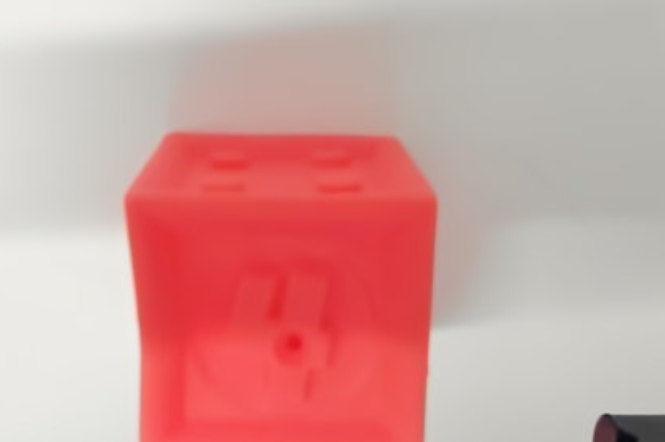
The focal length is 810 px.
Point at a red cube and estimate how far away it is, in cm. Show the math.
Location: (282, 250)
Edge pixels: (138, 298), (430, 298)
Apparent size = 430 - 138 = 292 px
Real size: about 5.1 cm
Distance from the camera = focal length * real size / apparent size = 810 * 5.1 / 292 = 14.1 cm
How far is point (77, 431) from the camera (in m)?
0.210
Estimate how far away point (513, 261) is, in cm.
19.5
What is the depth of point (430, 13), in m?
0.178
